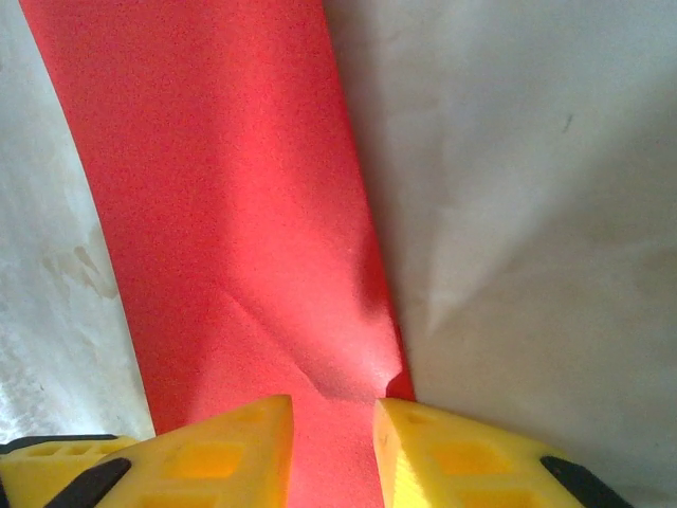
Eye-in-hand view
How do pixel <583, 296> and pixel <169, 279> compare, which is closer to the camera?
=> pixel <583, 296>
how far away is pixel <501, 341> from the camera in this shot
=> 7.0 cm
How far is pixel <474, 430> to pixel <377, 78>?
=> 6.2 cm
